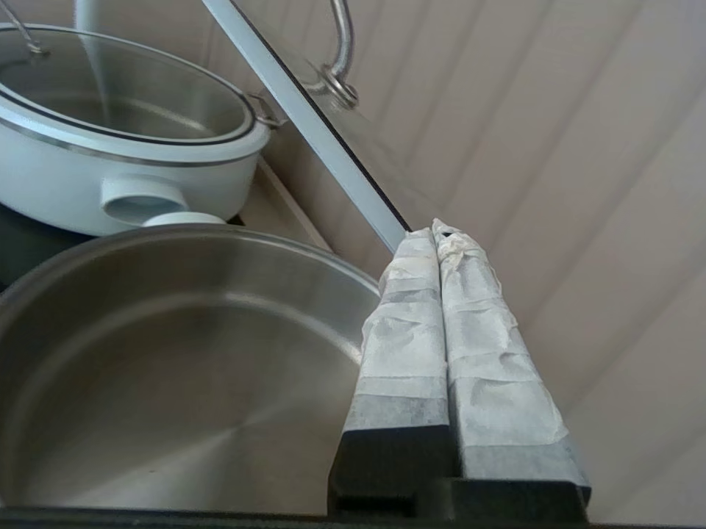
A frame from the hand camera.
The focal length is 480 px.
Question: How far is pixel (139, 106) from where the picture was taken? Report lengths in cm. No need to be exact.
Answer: ~72 cm

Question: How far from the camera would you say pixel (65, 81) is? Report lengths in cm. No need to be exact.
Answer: ~66 cm

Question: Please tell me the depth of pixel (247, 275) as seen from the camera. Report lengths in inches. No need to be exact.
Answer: ~18 in

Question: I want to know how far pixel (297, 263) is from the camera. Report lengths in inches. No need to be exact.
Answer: ~18 in

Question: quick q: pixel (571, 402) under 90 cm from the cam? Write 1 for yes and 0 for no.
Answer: 1

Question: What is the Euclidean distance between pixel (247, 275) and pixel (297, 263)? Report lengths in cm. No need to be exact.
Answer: ~5 cm

